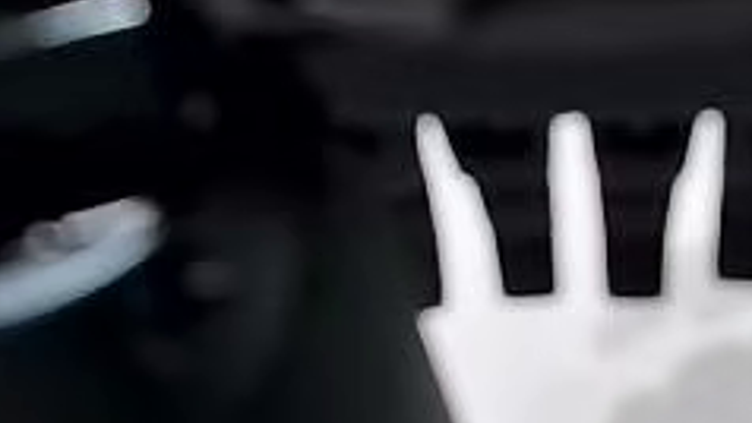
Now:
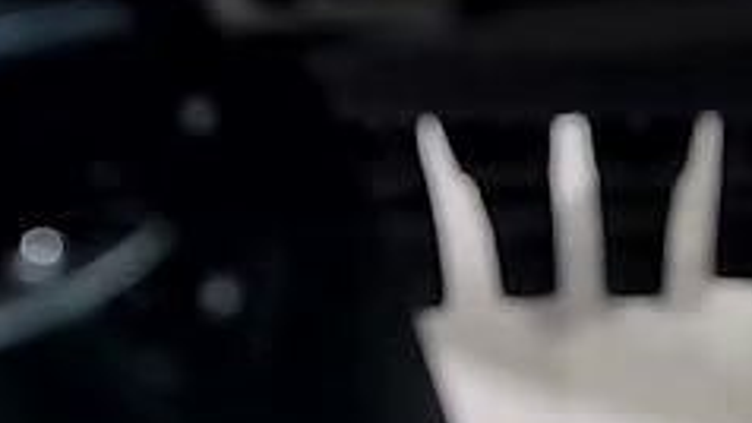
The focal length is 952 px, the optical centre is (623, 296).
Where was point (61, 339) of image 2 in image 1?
on the gripper
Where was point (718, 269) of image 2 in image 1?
on the gripper
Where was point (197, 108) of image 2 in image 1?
on the gripper
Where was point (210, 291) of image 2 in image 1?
on the gripper
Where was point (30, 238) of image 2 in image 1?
on the gripper
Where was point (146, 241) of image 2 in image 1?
on the gripper
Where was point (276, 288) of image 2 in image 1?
on the gripper
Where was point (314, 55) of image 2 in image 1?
on the gripper
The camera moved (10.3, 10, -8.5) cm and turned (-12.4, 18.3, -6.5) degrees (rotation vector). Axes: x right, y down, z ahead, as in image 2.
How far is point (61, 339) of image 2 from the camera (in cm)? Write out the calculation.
Match in image 1: it moves with the camera, so can't triangulate
Depth by eye ~ 5.6 cm
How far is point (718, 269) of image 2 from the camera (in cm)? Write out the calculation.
Match in image 1: it moves with the camera, so can't triangulate
Depth by eye ~ 15.6 cm
